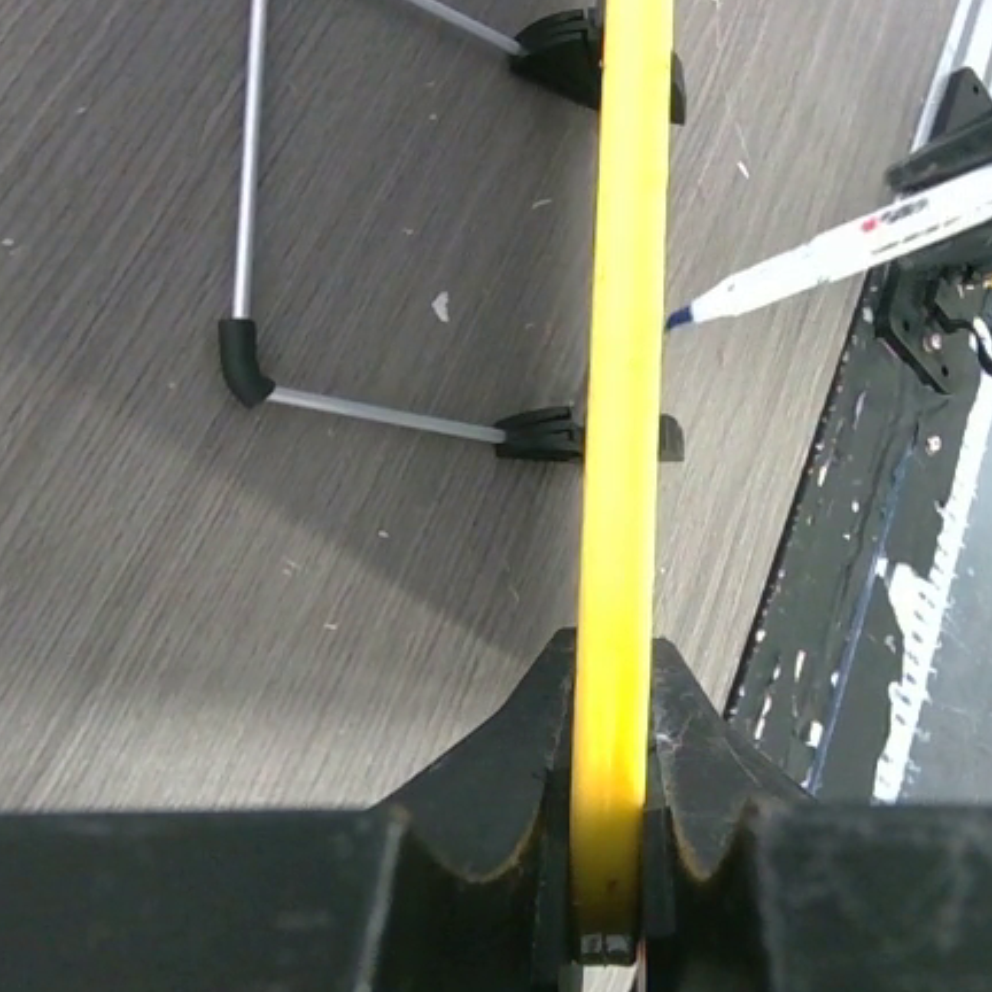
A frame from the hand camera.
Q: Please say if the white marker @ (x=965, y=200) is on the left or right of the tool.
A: right
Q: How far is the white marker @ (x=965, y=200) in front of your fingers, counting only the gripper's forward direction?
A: 10.4 centimetres
